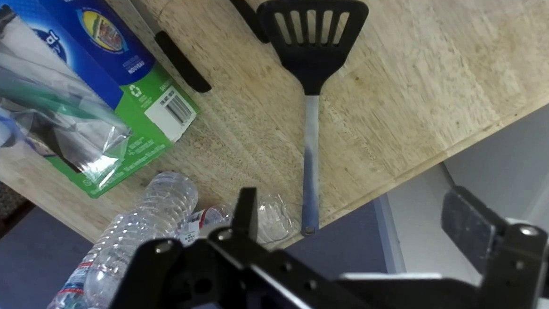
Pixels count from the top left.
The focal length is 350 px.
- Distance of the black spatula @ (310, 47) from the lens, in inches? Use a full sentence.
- The distance between the lens and the black spatula @ (310, 47) is 12.7 inches.
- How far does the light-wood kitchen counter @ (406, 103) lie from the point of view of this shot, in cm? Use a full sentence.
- Measured from the camera, the light-wood kitchen counter @ (406, 103) is 35.7 centimeters away.
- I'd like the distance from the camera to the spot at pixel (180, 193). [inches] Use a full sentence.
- Along the camera's viewing axis, the spot at pixel (180, 193) is 16.7 inches out.
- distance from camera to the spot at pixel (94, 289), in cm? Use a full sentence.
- Looking through the camera, the spot at pixel (94, 289) is about 31.8 centimeters away.
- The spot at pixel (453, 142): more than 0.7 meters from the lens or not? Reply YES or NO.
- NO
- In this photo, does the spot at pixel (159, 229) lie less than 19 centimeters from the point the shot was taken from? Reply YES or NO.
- NO
